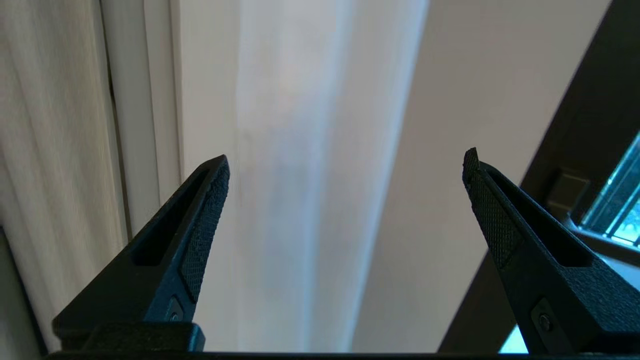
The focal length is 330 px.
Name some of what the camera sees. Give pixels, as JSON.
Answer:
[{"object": "thicker beige drape", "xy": [50, 125]}]

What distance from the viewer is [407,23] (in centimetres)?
27.9

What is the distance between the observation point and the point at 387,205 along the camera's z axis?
37.0 cm

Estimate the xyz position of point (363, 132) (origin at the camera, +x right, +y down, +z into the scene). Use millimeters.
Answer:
(43, -53, 331)

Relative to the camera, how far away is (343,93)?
312 millimetres

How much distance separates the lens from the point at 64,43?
28.6 centimetres

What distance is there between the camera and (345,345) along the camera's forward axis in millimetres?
498

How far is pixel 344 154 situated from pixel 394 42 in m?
0.12

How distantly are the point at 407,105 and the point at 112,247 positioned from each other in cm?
35.9

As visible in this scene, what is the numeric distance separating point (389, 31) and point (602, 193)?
0.896ft

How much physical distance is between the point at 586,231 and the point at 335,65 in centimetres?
31.6

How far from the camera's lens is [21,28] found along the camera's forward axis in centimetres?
27.9

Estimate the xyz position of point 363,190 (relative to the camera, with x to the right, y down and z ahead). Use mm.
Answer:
(47, 7, 365)

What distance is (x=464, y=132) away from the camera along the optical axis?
30.3 centimetres

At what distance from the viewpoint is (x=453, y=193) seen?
33.2 centimetres
